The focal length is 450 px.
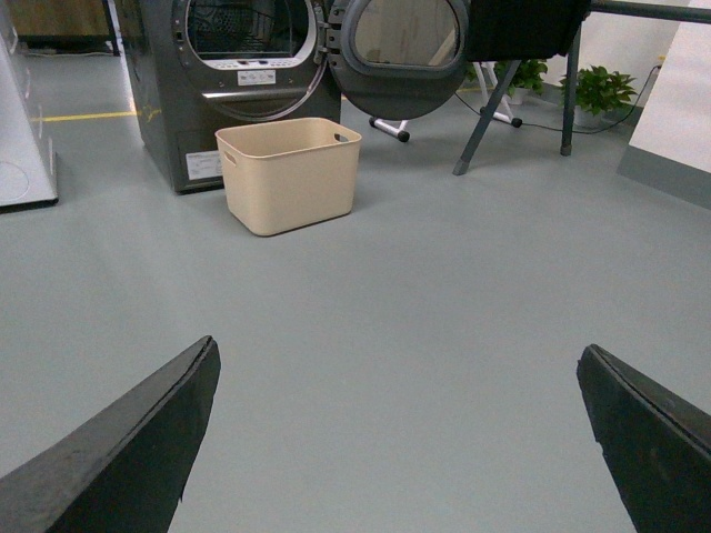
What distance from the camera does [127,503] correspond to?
0.224ft

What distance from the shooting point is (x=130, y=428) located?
0.069 m

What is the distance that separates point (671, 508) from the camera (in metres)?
0.074

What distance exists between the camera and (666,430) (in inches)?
2.95

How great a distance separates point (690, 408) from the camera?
79 mm

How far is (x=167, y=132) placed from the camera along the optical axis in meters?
1.274

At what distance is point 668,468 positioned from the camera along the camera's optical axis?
0.248ft

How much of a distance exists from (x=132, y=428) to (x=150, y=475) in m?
0.011

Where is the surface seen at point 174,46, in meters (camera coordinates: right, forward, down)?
(-0.481, 1.176, -0.607)

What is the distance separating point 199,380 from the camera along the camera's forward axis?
3.51 inches

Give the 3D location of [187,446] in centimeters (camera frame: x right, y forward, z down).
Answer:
(-3.3, 8.7, 3.4)

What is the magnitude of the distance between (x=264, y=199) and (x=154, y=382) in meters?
1.145

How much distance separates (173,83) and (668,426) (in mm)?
1387

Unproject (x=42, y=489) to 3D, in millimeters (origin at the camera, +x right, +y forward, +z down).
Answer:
(-41, 58, 29)

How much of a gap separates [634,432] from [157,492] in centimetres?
8.8

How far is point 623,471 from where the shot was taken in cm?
8.5

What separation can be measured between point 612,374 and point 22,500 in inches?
3.93

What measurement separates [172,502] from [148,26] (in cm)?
134.6
